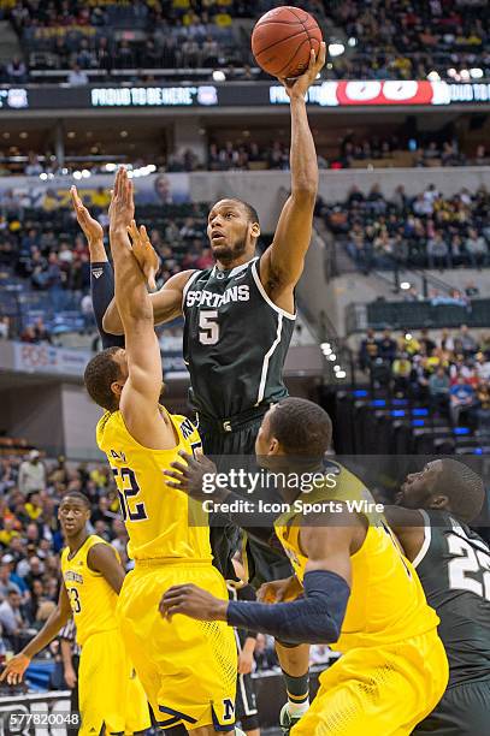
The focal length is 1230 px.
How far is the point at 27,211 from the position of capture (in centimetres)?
2661

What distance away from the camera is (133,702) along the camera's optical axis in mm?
7535

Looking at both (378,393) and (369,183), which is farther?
(369,183)

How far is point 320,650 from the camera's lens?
40.2ft

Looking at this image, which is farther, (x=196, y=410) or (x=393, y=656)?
(x=196, y=410)

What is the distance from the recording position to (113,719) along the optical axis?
7371mm

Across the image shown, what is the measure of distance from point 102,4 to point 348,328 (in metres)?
14.1

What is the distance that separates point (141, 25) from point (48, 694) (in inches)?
1001

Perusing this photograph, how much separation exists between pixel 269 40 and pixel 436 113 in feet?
95.6

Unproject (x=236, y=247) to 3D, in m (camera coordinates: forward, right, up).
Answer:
(5.70, -0.04, 0.56)

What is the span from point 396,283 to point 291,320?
19.1 metres

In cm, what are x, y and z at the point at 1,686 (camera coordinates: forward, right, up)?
(1001, -198, -260)

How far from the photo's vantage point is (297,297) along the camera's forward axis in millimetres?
27672

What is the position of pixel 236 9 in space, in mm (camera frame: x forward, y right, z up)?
(33031, -227, 9675)

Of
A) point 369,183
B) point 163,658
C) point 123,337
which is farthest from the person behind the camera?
point 369,183

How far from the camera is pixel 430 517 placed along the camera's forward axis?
4688mm

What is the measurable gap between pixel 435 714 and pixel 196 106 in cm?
2755

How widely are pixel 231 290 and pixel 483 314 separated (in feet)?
57.9

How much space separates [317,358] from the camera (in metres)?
23.3

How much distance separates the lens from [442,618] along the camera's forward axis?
456cm

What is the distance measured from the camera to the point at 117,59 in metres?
30.4

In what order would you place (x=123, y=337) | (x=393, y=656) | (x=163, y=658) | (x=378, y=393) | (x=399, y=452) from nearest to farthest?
(x=393, y=656) → (x=163, y=658) → (x=123, y=337) → (x=399, y=452) → (x=378, y=393)

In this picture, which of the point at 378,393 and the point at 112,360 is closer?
the point at 112,360
